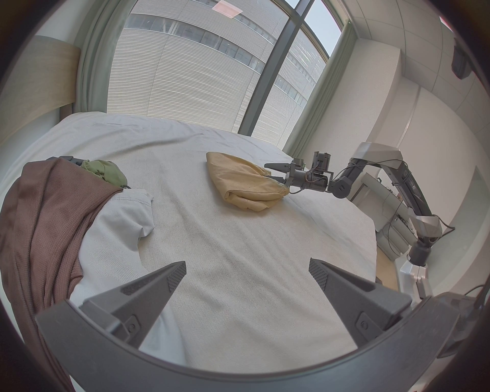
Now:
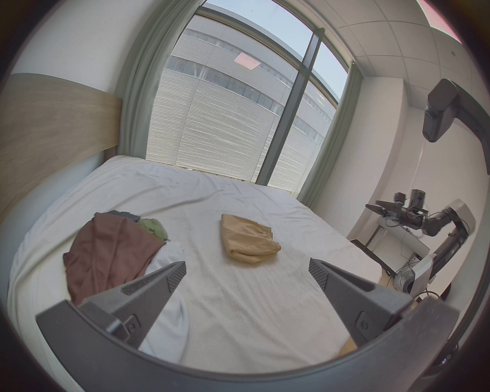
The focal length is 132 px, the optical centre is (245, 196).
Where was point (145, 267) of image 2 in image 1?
[82, 232]
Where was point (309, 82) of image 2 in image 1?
[300, 31]
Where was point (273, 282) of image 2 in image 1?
[289, 234]
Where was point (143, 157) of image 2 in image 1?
[103, 111]
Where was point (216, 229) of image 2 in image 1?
[200, 171]
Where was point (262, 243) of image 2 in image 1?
[267, 183]
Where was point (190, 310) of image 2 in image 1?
[178, 304]
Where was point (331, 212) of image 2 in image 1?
hidden
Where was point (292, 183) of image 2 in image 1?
[277, 135]
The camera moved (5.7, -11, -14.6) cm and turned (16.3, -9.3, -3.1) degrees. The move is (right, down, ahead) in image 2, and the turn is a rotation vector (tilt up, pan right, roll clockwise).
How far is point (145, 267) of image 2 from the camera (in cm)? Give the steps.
Match in image 1: (82, 232)
Lens distortion: too large to triangulate
Depth by eye ~ 25.0 cm
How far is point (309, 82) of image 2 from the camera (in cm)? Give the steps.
Match in image 1: (300, 31)
Lens distortion: too large to triangulate
Depth by eye ~ 133.5 cm
